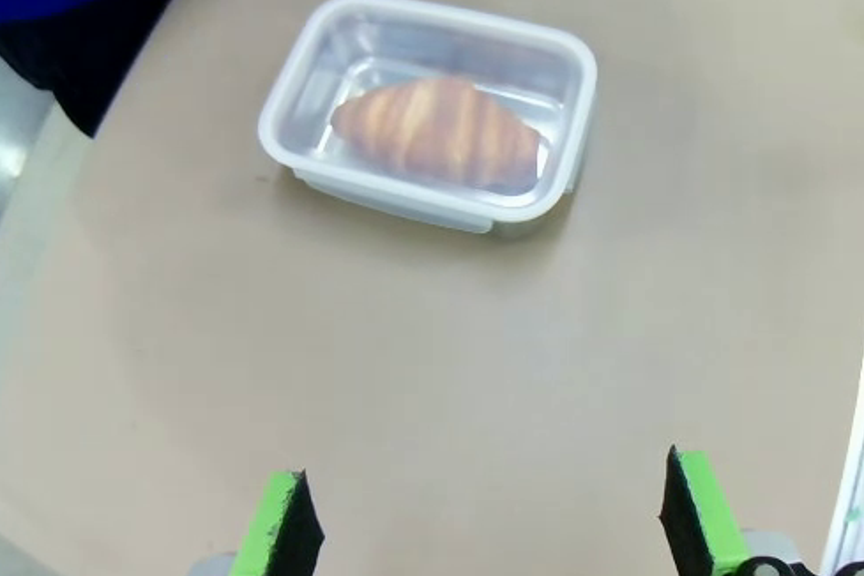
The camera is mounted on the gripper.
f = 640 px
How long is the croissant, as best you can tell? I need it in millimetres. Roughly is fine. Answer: Approx. 136 mm.
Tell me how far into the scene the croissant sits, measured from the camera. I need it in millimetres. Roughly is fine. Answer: Approx. 391 mm.
